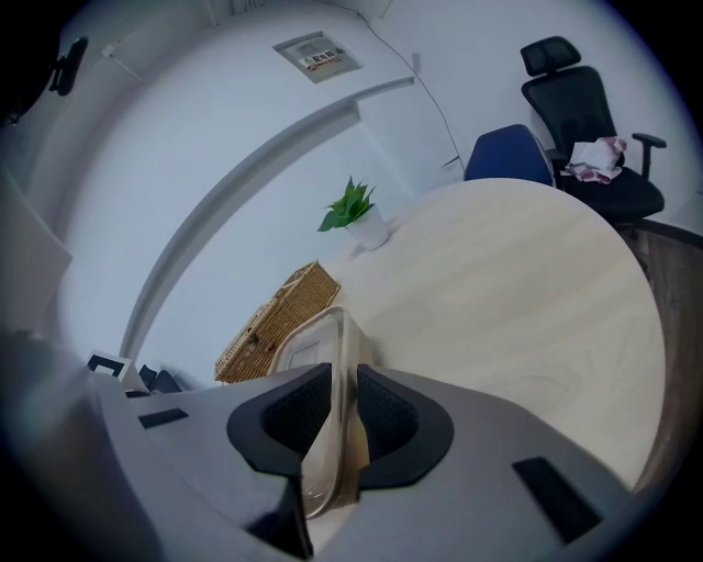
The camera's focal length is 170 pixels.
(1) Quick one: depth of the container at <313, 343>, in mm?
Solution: 152 millimetres.
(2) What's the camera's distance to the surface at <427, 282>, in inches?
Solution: Close to 8.4 inches.
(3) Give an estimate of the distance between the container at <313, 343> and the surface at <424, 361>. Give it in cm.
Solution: Looks like 10.7 centimetres.
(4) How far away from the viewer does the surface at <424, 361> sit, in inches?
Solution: It's roughly 5.4 inches from the lens.
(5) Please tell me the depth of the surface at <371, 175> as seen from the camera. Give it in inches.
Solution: I'd estimate 41.1 inches.
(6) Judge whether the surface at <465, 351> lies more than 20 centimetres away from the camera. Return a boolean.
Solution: False
